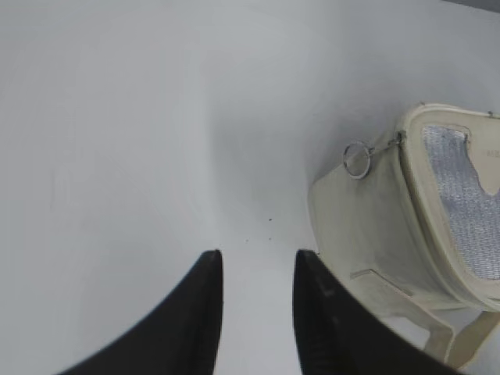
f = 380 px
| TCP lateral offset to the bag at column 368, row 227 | right: 8.1 centimeters |
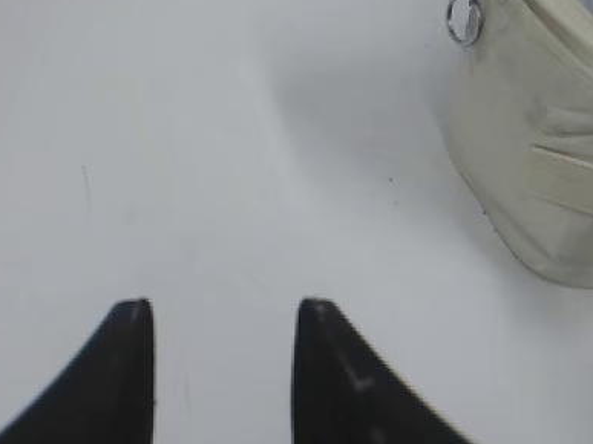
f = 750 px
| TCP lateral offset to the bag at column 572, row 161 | right: 16.1 centimeters |
